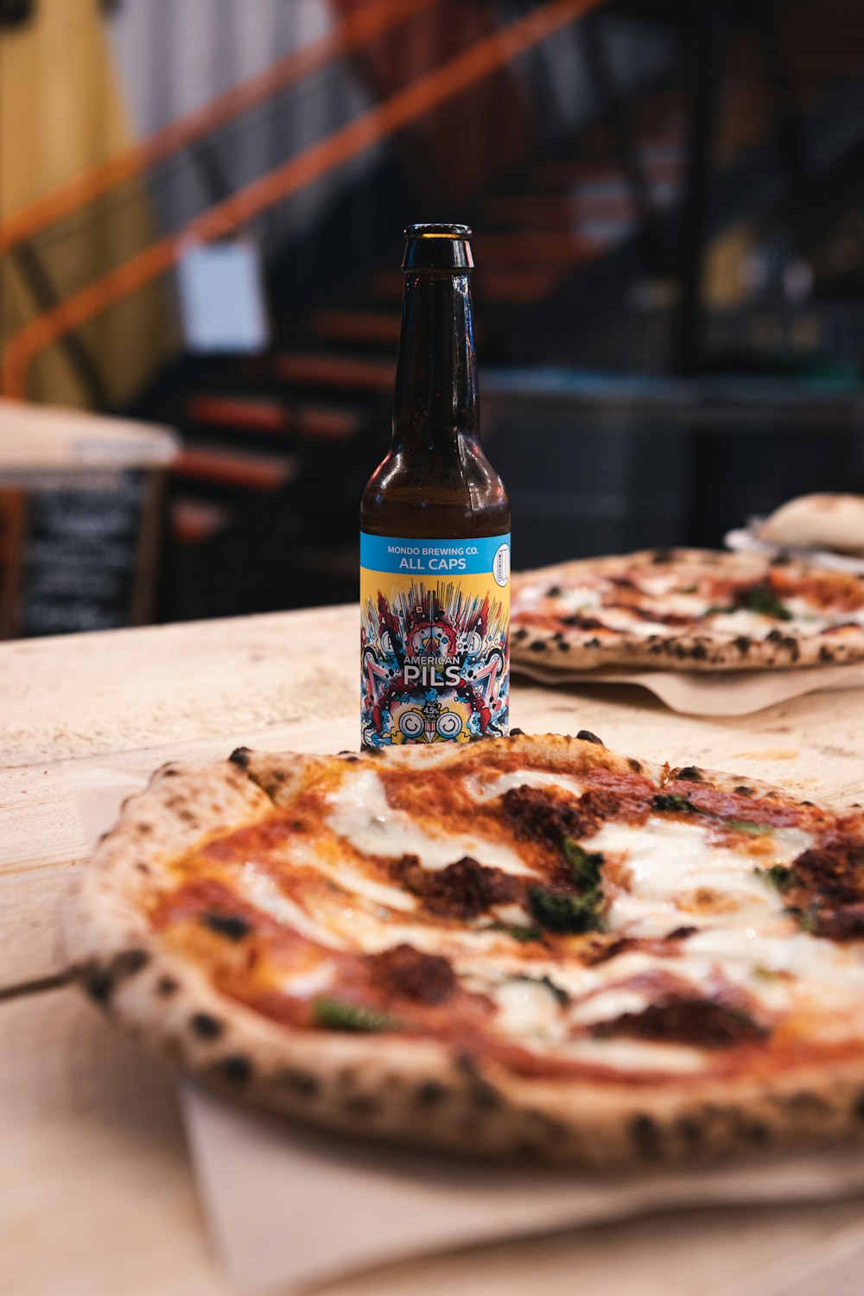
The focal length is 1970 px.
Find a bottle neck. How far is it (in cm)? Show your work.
Position in the image: (435, 365)
Opposite edges: (431, 451), (439, 274)
Size in the image = sqrt((439 - 431)**2 + (451 - 274)**2) = 177 px
Physical size ~ 7.4 cm
Distance = focal length * physical size / size in the image = 1970 * 7.4 / 177 = 82.4 cm
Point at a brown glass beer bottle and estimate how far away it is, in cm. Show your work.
Position in the image: (434, 528)
Opposite edges: (434, 741), (441, 225)
Size in the image = sqrt((441 - 434)**2 + (741 - 225)**2) = 516 px
Physical size ~ 21.1 cm
Distance = focal length * physical size / size in the image = 1970 * 21.1 / 516 = 80.6 cm
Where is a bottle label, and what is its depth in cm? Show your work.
Position in the image: (433, 638)
Opposite edges: (433, 741), (435, 542)
Size in the image = sqrt((435 - 433)**2 + (741 - 542)**2) = 199 px
Physical size ~ 8.1 cm
Distance = focal length * physical size / size in the image = 1970 * 8.1 / 199 = 80.2 cm
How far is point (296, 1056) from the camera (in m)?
0.566
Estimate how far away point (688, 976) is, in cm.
62.9
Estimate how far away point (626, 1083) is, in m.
0.565
